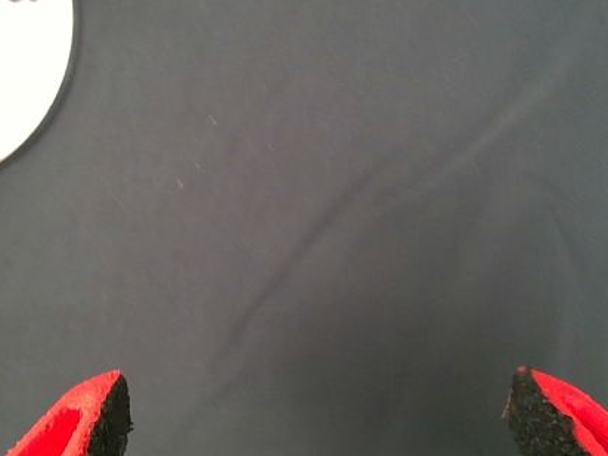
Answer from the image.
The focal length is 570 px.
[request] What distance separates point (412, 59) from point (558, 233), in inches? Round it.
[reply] 4
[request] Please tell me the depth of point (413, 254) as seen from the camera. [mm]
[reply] 240
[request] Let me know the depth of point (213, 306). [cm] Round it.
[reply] 24
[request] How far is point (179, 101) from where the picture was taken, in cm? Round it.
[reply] 23
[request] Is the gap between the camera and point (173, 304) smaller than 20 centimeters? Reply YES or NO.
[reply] NO.
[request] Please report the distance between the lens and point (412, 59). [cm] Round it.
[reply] 23
